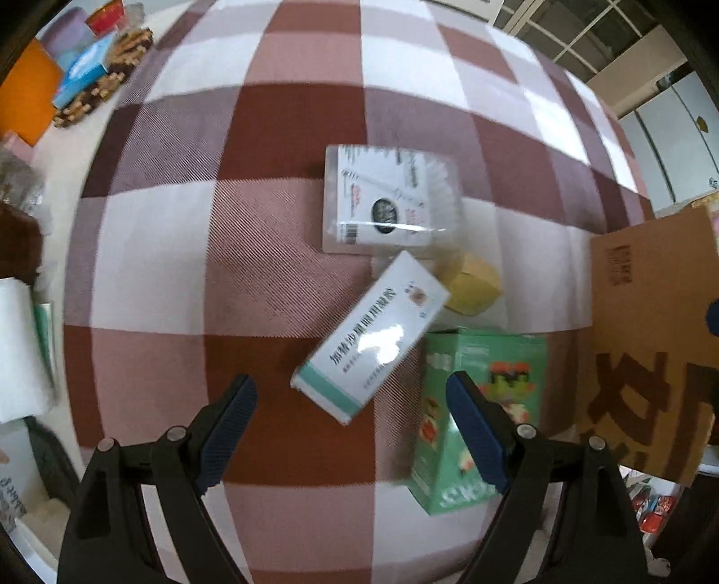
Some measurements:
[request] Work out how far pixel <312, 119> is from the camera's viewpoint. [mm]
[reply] Approximately 186 mm.
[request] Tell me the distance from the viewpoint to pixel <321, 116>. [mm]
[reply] Looks like 187 mm.
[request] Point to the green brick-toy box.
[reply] <439, 457>
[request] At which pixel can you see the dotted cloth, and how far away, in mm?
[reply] I don't see the dotted cloth anywhere in the frame.
